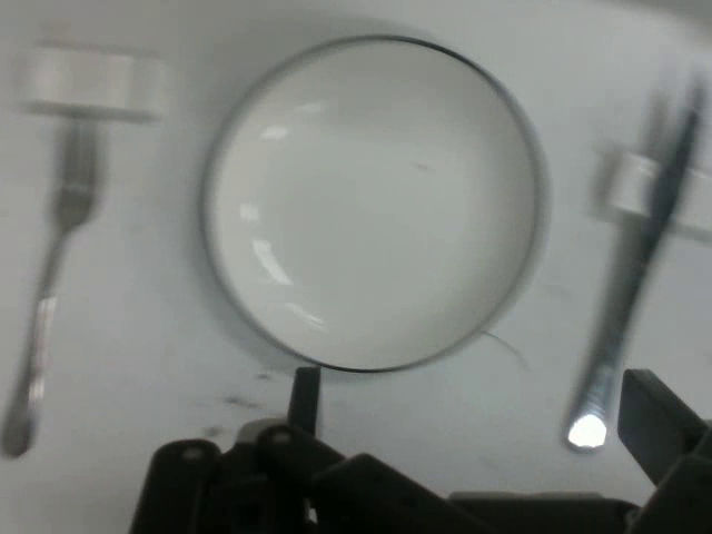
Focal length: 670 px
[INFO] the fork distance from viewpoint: 410 millimeters
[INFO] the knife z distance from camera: 395 millimeters
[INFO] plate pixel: column 373, row 200
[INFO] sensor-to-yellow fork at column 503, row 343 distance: not found
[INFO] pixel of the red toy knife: red toy knife not found
